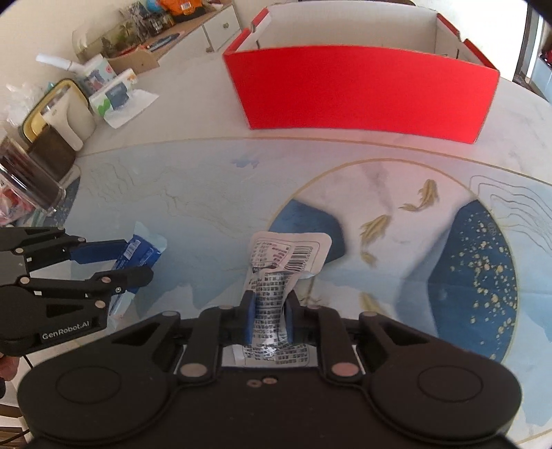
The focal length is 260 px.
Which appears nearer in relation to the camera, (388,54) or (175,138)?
(388,54)

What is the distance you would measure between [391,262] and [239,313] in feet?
0.445

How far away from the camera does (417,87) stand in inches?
7.06

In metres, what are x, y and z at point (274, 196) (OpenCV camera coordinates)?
(-0.004, -0.042, 0.234)

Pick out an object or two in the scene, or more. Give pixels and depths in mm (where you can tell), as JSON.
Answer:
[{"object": "open red box", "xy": [362, 90], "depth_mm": 201}, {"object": "mirror", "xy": [34, 120]}, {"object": "white foil pouch", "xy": [286, 255]}, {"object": "glass container", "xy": [27, 180]}]

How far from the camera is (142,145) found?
319 millimetres

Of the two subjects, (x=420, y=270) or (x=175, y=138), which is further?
(x=175, y=138)

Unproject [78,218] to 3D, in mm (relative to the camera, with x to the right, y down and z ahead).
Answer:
(-285, -35, 290)

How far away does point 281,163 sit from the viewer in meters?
0.249

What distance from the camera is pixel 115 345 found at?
60mm

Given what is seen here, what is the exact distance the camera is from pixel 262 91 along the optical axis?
22.4 centimetres

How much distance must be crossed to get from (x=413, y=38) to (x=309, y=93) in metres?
0.236

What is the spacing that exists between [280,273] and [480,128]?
0.858 feet

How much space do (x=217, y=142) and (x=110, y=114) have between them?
0.302m

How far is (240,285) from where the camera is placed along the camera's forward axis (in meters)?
0.204

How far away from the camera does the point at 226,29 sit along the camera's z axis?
687 millimetres

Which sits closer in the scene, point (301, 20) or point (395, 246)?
point (395, 246)

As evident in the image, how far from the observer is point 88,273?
9.62 inches
